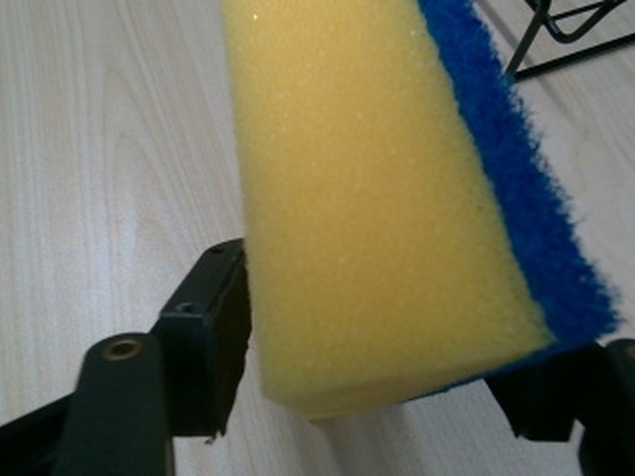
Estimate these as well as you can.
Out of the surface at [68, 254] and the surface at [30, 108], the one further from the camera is the surface at [30, 108].
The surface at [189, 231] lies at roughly 16.6 centimeters from the camera.
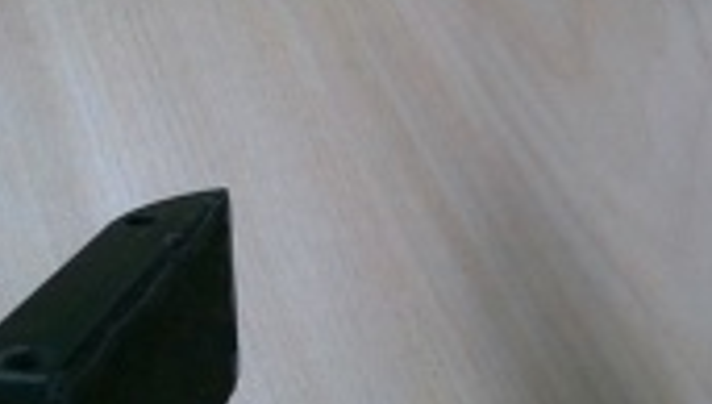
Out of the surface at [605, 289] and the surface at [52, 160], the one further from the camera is the surface at [52, 160].
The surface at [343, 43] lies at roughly 18.5 centimeters from the camera.
